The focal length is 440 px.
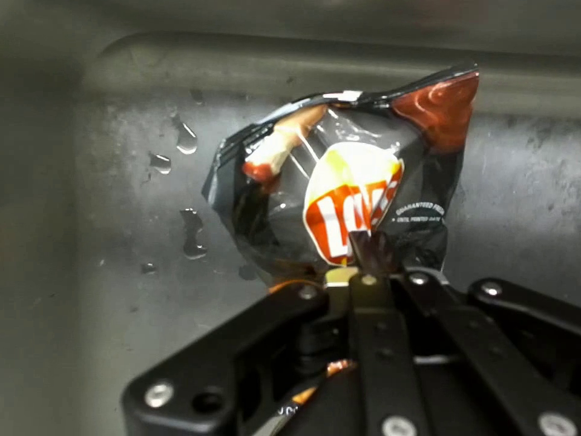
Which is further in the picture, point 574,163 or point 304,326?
point 574,163

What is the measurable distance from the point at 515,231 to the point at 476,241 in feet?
0.073

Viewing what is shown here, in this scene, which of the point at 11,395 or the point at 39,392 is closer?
the point at 11,395

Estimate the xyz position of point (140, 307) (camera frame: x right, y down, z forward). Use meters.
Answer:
(-0.097, 0.058, 0.288)

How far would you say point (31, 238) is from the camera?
0.225 metres

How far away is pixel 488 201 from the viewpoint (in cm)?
25.6

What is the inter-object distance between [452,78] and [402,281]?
3.21 inches

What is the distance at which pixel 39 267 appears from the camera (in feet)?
0.767

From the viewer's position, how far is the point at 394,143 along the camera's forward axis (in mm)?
165

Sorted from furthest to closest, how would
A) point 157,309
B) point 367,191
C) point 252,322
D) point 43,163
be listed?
point 157,309
point 43,163
point 367,191
point 252,322

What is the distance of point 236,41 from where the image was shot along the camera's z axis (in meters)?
0.239

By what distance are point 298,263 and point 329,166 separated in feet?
0.131

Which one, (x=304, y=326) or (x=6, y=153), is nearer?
(x=304, y=326)

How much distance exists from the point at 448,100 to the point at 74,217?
0.215 m

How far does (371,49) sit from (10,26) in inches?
6.65

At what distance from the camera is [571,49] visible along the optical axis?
221 mm

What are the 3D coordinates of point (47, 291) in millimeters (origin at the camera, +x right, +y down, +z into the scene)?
(-133, 40, 242)

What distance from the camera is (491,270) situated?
0.871 feet

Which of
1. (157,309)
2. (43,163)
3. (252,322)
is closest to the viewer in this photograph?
(252,322)

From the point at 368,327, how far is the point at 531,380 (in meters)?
0.032

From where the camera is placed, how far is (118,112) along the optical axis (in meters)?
0.256

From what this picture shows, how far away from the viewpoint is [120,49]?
0.239 m

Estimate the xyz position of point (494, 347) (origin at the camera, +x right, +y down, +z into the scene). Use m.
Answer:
(0.041, 0.026, 0.089)
